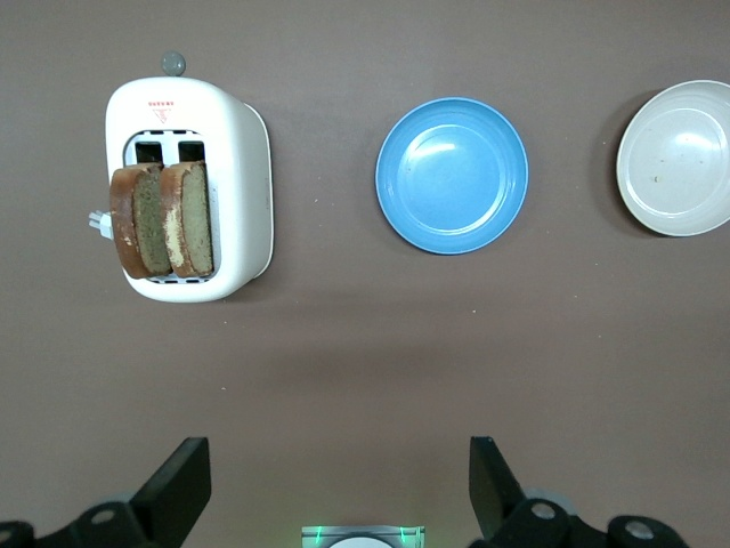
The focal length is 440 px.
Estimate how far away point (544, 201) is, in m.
0.603
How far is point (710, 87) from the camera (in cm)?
57.3
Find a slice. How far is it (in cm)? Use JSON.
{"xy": [184, 182], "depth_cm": 38.2}
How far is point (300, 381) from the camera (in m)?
0.646
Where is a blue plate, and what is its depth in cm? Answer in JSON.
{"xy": [452, 160], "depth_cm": 58.0}
